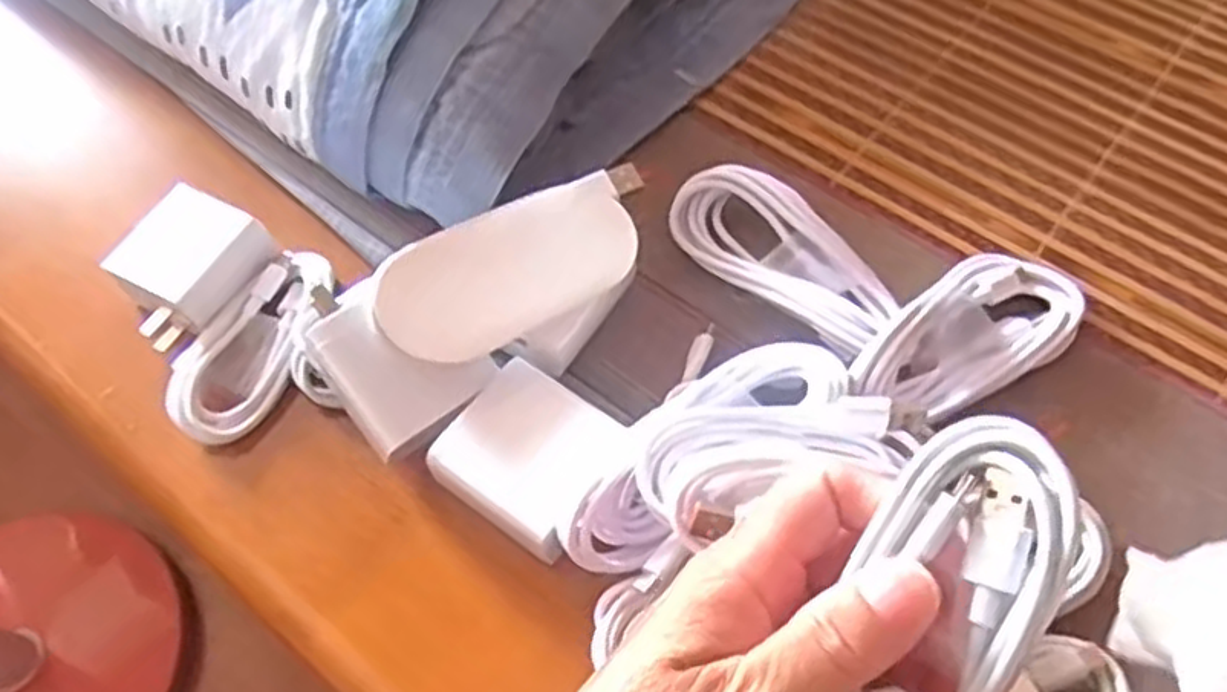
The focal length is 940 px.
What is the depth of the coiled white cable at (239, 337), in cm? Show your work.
Edge pixels: (332, 269), (180, 430)
Real size ≈ 9.4 cm
Size in the image = sqrt((332 - 180)^2 + (430 - 269)^2) = 221 px
Depth = focal length * real size / size in the image = 940 * 9.4 / 221 = 40.0 cm
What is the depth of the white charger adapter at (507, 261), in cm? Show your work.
Edge pixels: (380, 329), (635, 225)
Real size ≈ 10.6 cm
Size in the image = sqrt((635 - 380)^2 + (329 - 225)^2) = 275 px
Depth = focal length * real size / size in the image = 940 * 10.6 / 275 = 36.2 cm
